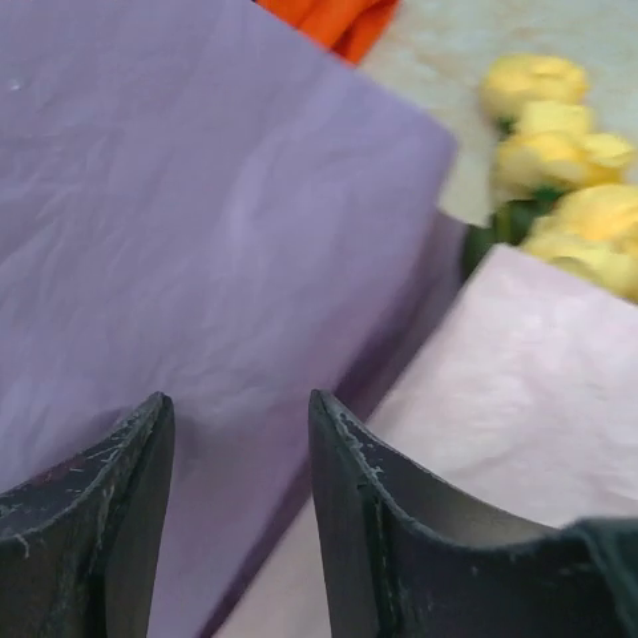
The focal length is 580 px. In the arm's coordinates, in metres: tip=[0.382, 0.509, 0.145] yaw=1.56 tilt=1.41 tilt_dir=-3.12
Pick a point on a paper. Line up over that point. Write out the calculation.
Paper: at (178, 235)
Going straight down, the gripper lands at: (254, 435)
Error right in the picture ≈ -0.019 m
Error up in the picture ≈ 0.052 m
Picture right, in the arm's axes = (cos(yaw), sin(yaw)) = (cos(1.56), sin(1.56)) = (0.011, 1.000)
Picture up, in the arm's axes = (-sin(yaw), cos(yaw)) = (-1.000, 0.011)
Move = error right × picture right + error up × picture up = -0.019 × (0.011, 1.000) + 0.052 × (-1.000, 0.011) = (-0.052, -0.018) m
New position = tip + move = (0.382, 0.509) + (-0.052, -0.018) = (0.330, 0.491) m
Distance to move = √((-0.052)² + (-0.018)²) = 0.055 m
Lined up already (within 0.02 m)? 0.055 ≥ 0.02, so no
